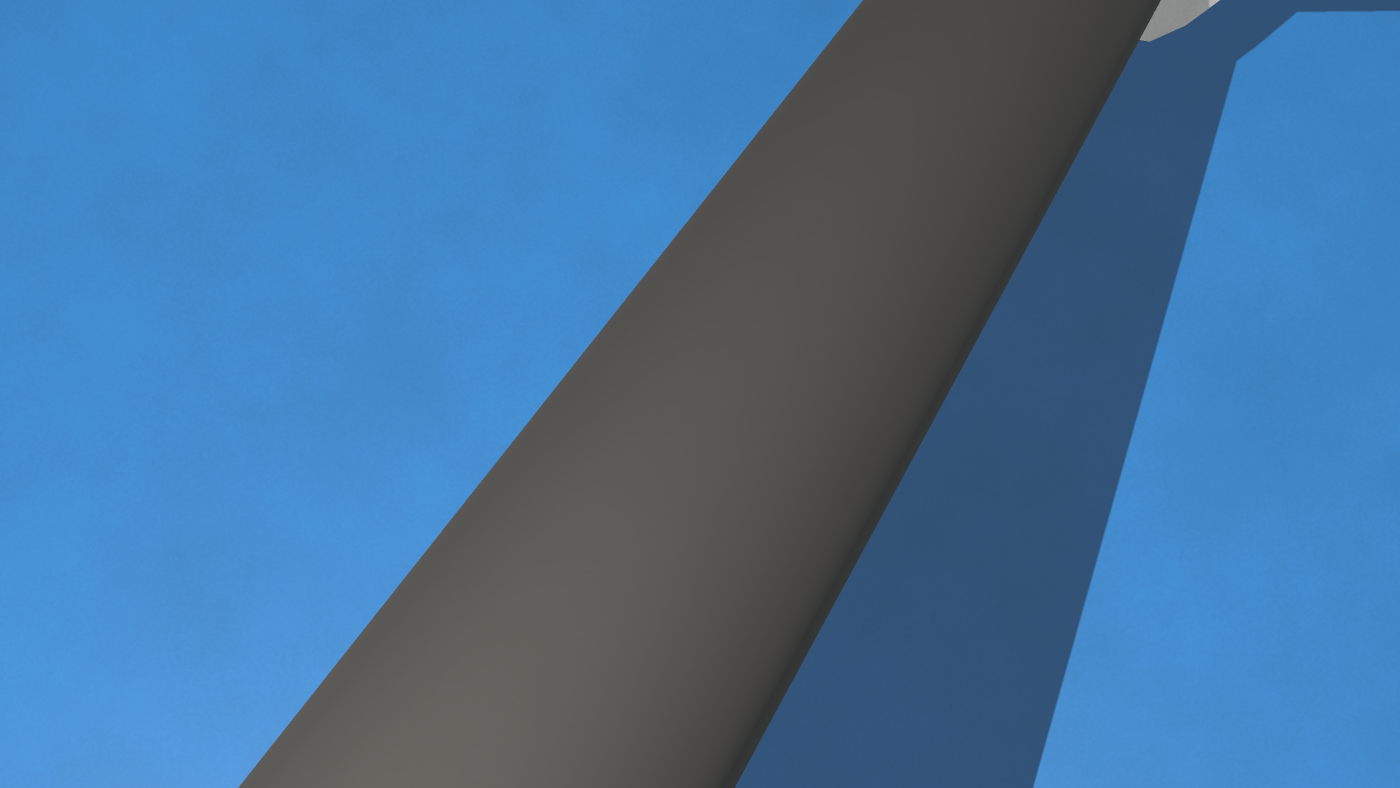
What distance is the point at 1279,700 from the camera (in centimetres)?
59.7

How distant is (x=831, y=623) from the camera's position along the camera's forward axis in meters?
0.603

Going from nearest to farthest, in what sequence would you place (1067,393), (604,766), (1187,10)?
(604,766) → (1187,10) → (1067,393)

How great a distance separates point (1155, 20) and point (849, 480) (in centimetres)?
25.4

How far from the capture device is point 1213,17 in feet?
2.181

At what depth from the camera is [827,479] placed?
1.067 ft

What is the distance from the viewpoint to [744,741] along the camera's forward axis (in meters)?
0.299

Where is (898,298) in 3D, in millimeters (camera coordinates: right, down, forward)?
(25, -12, 356)

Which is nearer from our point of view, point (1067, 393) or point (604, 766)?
point (604, 766)

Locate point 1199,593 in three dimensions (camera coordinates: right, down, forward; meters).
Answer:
(0.108, 0.043, 0.607)

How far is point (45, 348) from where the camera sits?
62.7 centimetres

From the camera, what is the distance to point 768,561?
308 mm

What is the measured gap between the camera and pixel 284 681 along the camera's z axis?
59.6 centimetres

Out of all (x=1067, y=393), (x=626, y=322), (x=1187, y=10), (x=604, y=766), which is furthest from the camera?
(x=1067, y=393)

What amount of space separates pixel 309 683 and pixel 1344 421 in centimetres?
23.4

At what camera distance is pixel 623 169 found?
2.121 ft

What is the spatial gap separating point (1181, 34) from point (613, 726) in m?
0.424

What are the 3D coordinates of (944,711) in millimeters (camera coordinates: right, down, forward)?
(52, 67, 595)

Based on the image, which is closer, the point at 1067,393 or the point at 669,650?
the point at 669,650

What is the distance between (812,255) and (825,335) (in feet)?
0.053

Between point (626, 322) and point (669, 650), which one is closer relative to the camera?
point (669, 650)

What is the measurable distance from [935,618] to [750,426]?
0.957 feet

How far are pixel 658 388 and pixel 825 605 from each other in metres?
0.032
